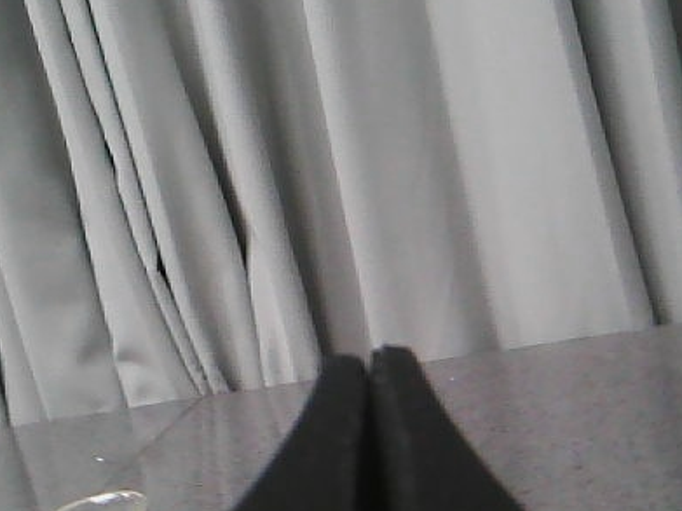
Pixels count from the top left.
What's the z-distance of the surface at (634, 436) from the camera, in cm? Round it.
About 51 centimeters.
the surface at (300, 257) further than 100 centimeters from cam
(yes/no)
No.
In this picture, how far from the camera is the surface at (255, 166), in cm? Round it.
78 centimeters, roughly.
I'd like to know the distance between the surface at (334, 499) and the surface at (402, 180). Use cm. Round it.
Somewhere around 69 centimeters.
